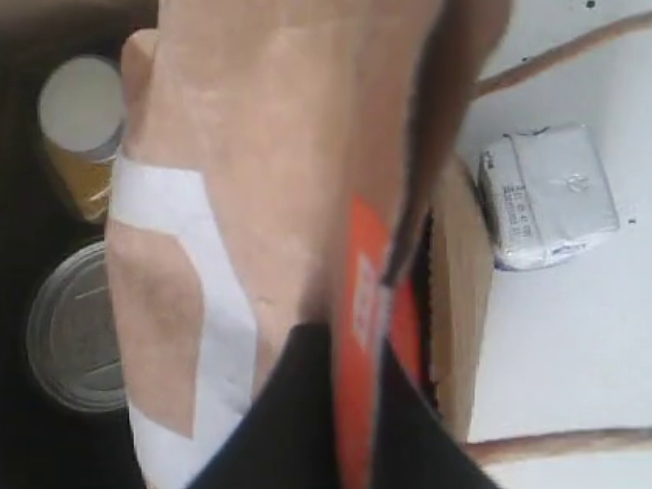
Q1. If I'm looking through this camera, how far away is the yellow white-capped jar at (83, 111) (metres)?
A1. around 0.277 m

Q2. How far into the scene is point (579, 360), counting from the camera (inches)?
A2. around 14.8 in

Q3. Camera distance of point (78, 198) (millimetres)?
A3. around 296 mm

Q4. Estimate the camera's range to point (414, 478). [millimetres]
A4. around 78 mm

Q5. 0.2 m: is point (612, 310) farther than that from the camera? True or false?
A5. true

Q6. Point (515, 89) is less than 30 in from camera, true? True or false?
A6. true

